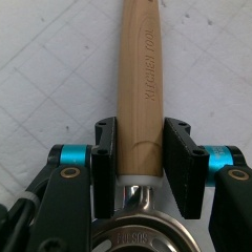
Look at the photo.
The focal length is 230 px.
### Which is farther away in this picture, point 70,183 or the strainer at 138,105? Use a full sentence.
Looking at point 70,183 and the strainer at 138,105, the one further back is the strainer at 138,105.

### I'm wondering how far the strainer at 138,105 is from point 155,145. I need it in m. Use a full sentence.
distance from point 155,145 to the strainer at 138,105 is roughly 0.017 meters

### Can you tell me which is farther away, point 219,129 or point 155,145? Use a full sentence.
Measured from the camera, the farther of point 219,129 and point 155,145 is point 219,129.

